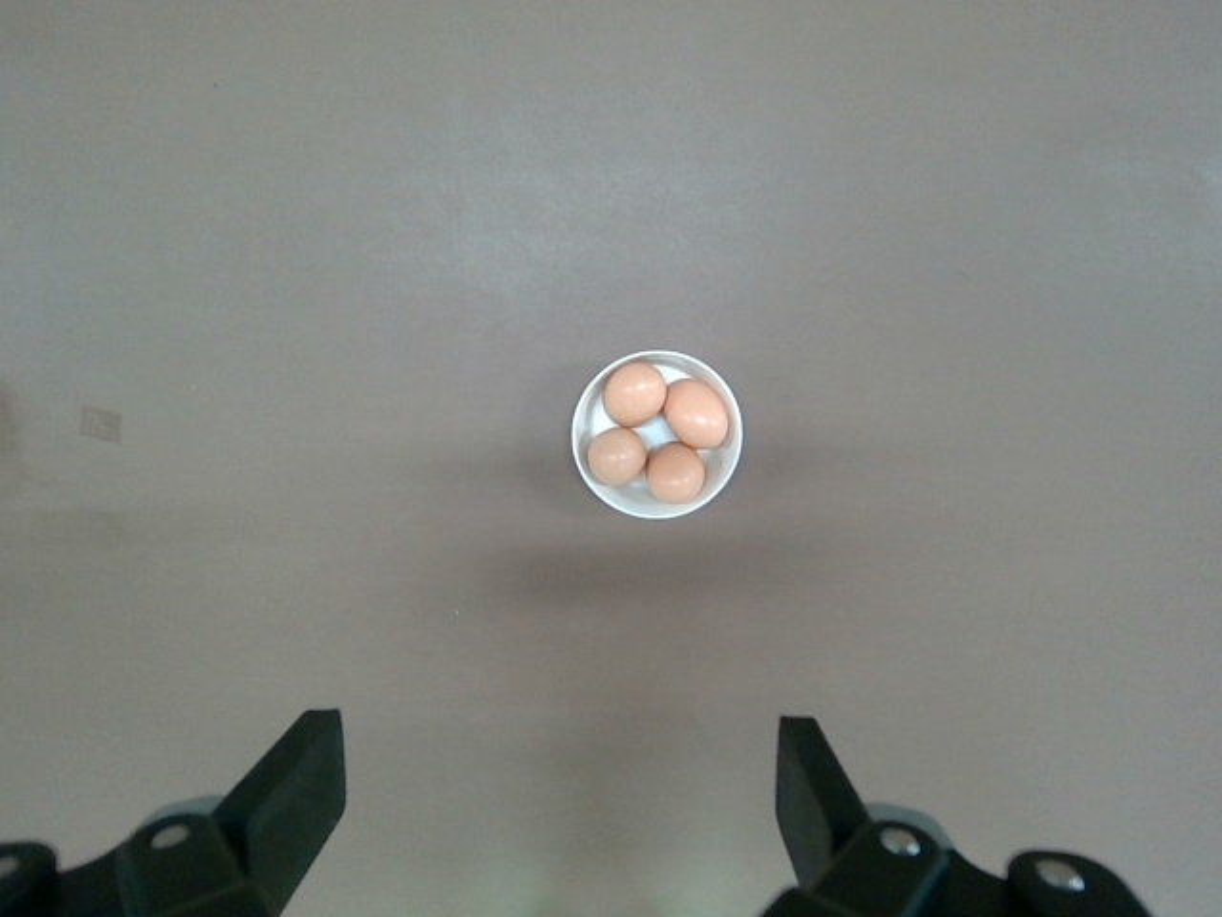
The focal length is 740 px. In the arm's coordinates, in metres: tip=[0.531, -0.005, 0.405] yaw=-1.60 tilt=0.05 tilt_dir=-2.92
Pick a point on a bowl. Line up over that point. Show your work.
Bowl: at (583, 461)
Going straight down, the gripper lands at: (588, 461)
Offset right in the picture ≈ -0.004 m
Offset up in the picture ≈ -0.001 m
Picture right, in the arm's axes = (cos(yaw), sin(yaw)) = (cos(-1.60), sin(-1.60)) = (-0.029, -1.000)
Picture up, in the arm's axes = (-sin(yaw), cos(yaw)) = (1.000, -0.029)
Move = offset right × picture right + offset up × picture up = -0.004 × (-0.029, -1.000) + (-0.001) × (1.000, -0.029) = (-0.001, 0.004) m
New position = tip + move = (0.531, -0.005) + (-0.001, 0.004) = (0.530, -0.001) m
Distance to move = √((-0.001)² + 0.004²) = 0.004 m
Lined up before moving (within 0.02 m)? 0.004 < 0.02, so yes
